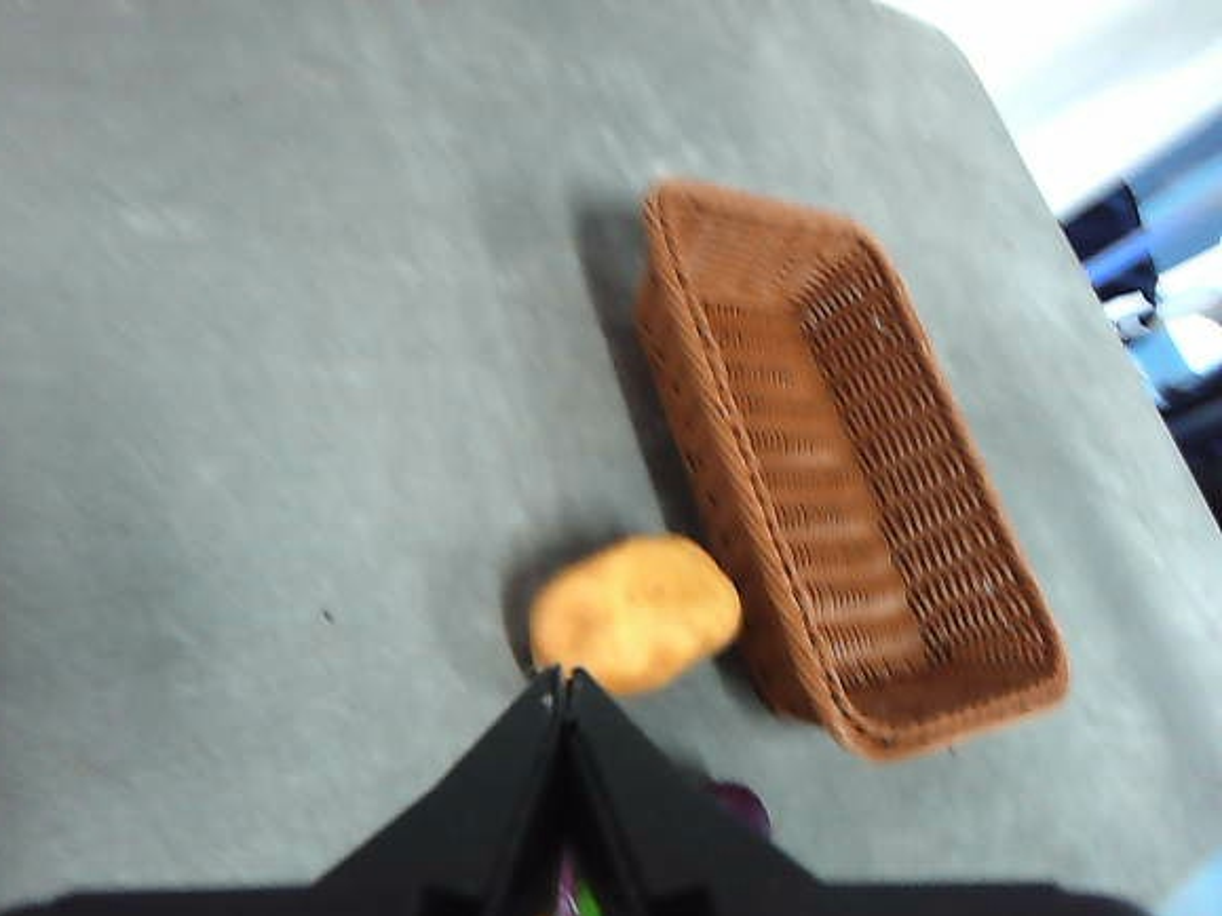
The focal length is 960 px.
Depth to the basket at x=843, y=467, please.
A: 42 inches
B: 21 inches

B

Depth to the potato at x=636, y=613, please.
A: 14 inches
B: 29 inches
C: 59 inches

A

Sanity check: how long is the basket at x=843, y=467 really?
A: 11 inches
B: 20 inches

A

